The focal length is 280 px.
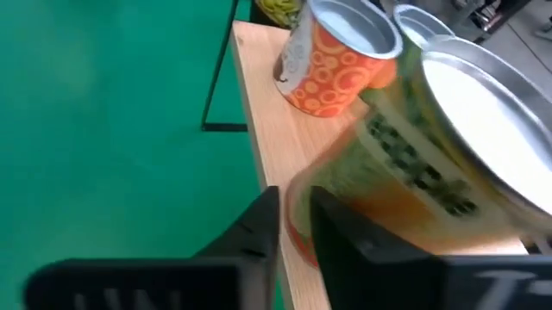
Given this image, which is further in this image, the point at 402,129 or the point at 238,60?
the point at 238,60

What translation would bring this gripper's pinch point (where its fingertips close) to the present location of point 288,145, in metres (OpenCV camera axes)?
(-0.002, -0.025, 0.071)

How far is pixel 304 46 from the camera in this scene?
0.555 ft

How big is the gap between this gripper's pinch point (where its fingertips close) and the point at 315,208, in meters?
0.01

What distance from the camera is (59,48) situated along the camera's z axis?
1.041 feet

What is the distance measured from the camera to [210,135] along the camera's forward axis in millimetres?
333

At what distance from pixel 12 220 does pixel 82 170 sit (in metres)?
0.06

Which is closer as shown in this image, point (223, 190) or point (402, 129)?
point (402, 129)

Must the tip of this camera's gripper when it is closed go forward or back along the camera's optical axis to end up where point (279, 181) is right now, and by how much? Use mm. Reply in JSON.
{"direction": "forward", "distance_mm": 55}

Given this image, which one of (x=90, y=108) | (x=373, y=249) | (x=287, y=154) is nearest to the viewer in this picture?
(x=373, y=249)

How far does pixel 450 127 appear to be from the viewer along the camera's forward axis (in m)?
0.07

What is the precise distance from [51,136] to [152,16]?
9.10 inches

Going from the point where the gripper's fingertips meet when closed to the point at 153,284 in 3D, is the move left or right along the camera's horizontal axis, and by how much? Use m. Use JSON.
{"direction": "left", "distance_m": 0.026}

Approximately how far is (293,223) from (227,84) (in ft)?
0.96

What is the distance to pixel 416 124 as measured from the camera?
0.08 m

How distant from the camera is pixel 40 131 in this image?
0.26 m

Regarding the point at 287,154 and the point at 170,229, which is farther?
the point at 170,229

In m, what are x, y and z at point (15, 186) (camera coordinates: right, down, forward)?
(-0.217, 0.026, 0.233)

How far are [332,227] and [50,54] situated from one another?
376 mm

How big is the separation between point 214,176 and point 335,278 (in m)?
0.24

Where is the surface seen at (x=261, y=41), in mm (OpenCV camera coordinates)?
(-10, -90, 222)

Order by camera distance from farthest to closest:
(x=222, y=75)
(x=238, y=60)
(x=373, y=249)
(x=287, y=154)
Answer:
(x=222, y=75) > (x=238, y=60) > (x=287, y=154) > (x=373, y=249)

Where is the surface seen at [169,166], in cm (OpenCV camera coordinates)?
(-11.0, 1.1, 29.4)

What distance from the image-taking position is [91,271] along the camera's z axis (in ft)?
0.11

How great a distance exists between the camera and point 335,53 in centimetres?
15.9

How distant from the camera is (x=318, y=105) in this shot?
0.19 metres

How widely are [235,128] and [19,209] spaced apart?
218 mm
